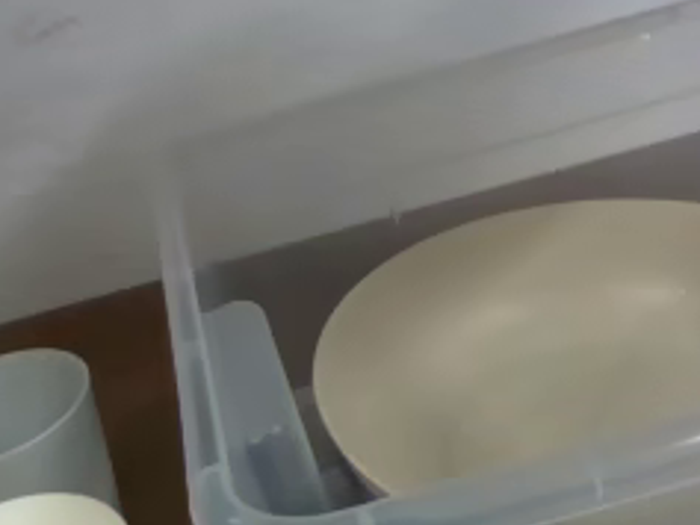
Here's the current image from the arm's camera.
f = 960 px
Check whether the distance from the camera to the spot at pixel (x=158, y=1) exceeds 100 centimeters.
No
